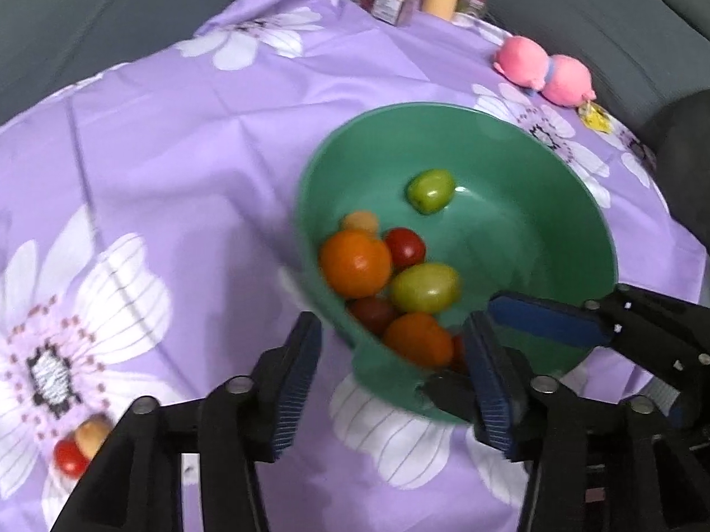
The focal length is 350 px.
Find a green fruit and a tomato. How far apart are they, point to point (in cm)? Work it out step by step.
Green fruit: pixel (427, 286), depth ≈ 21.0 cm
Tomato: pixel (405, 246), depth ≈ 23.0 cm
Offset across the image ≈ 2.7 cm
Depth offset = 23.0 - 21.0 = 2.0 cm
Total distance = √(offset across the image² + depth offset²) = √(2.7² + 2.0²) = 3.4 cm
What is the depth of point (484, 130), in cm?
25.7
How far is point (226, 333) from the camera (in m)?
0.176
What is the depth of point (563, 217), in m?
0.245
